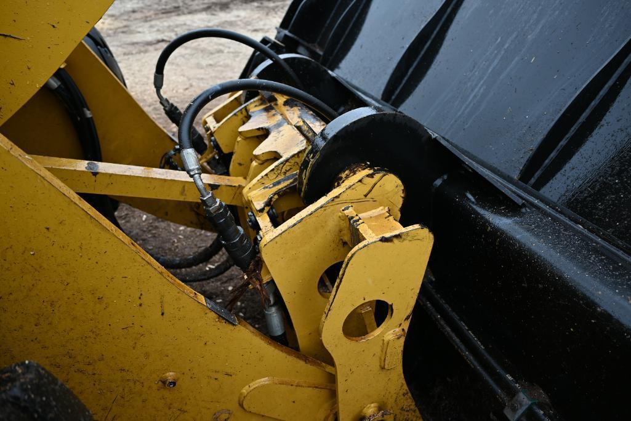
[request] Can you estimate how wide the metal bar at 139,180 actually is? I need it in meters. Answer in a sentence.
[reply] To fit around the metal bar at 139,180, the fingers should spread 0.07 metres.
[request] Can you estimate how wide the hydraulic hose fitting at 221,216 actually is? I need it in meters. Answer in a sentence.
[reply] To fit around the hydraulic hose fitting at 221,216, the fingers should spread 0.04 metres.
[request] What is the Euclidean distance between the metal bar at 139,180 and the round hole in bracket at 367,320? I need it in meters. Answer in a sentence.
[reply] The estimated distance from the round hole in bracket at 367,320 to the metal bar at 139,180 is 0.58 metres.
